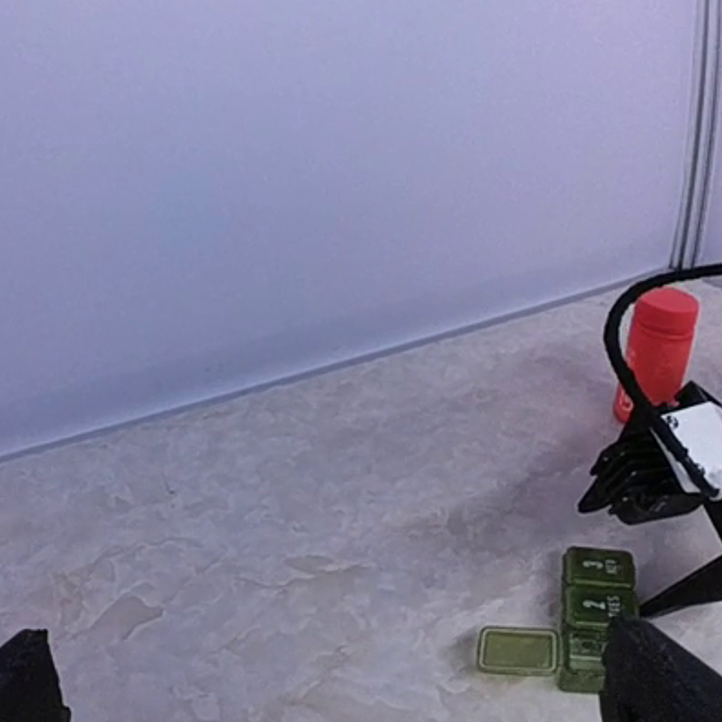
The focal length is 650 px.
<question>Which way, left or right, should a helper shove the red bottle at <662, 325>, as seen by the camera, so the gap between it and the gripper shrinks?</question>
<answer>left</answer>
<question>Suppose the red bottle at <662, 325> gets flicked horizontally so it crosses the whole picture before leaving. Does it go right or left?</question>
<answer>left</answer>
